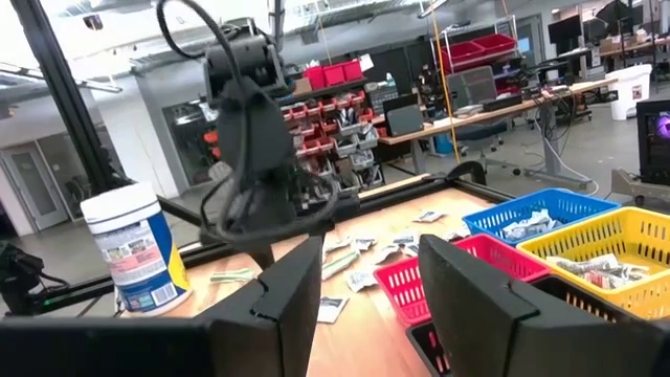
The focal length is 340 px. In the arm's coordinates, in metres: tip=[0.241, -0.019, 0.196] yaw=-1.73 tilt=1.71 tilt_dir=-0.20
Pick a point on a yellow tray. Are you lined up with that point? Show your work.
Yellow tray: at (626, 231)
Where the gripper would land if it went straight down: below the image
Gap right in the image ≈ 0.288 m
Gap up in the image ≈ 0.268 m
Image right, in the arm's axes = (cos(yaw), sin(yaw)) = (cos(-1.73), sin(-1.73)) = (-0.159, -0.987)
Image up, in the arm's axes = (-sin(yaw), cos(yaw)) = (0.987, -0.159)
Move = gap right × image right + gap up × image up = 0.288 × (-0.159, -0.987) + 0.268 × (0.987, -0.159) = (0.219, -0.327) m
Target = tip + move = (0.241, -0.019) + (0.219, -0.327) = (0.460, -0.346) m
Length of the move = √(0.219² + (-0.327)²) = 0.394 m
Lined up (within 0.02 m)? 0.394 ≥ 0.02, so no
